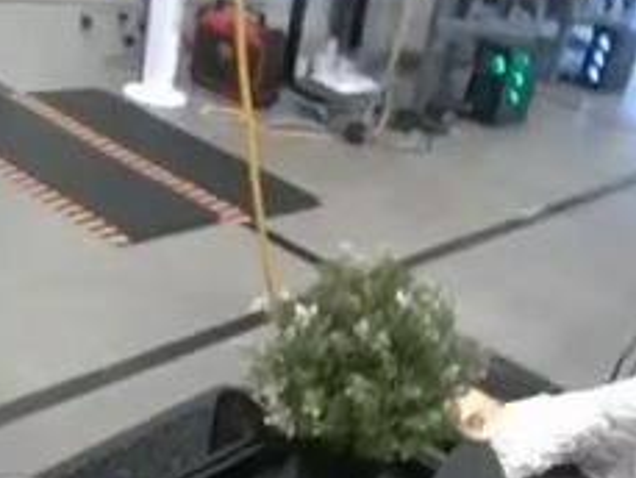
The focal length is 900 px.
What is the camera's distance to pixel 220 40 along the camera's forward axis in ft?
17.634

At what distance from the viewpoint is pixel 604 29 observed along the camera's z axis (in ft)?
19.451

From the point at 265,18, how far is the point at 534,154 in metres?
1.778

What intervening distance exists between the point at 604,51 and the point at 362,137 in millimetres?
2039

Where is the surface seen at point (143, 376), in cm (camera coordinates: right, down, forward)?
(-48.2, 38.6, 255.2)

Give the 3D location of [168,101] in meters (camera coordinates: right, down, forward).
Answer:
(-0.781, -0.719, 5.003)

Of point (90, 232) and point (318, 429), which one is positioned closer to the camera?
point (318, 429)

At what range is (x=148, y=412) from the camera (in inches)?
94.52

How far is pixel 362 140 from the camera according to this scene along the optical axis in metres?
5.035

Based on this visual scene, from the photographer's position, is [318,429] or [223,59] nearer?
[318,429]

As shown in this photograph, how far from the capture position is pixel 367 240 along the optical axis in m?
3.757

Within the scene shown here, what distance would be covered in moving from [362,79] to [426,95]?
1.322ft

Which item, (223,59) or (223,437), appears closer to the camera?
(223,437)

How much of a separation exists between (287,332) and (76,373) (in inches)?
77.34

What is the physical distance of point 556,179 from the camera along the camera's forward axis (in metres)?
5.036

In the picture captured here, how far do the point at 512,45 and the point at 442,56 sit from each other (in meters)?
0.475

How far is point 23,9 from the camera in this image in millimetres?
5872

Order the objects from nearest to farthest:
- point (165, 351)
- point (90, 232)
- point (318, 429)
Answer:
point (318, 429) < point (165, 351) < point (90, 232)

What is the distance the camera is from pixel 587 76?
240.55 inches

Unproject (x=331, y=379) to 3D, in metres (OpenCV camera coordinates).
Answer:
(0.011, 0.104, 0.661)

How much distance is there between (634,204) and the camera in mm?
4883

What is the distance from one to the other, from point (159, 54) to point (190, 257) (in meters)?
1.986

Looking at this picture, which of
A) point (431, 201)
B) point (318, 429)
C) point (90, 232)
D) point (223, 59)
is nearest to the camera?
point (318, 429)
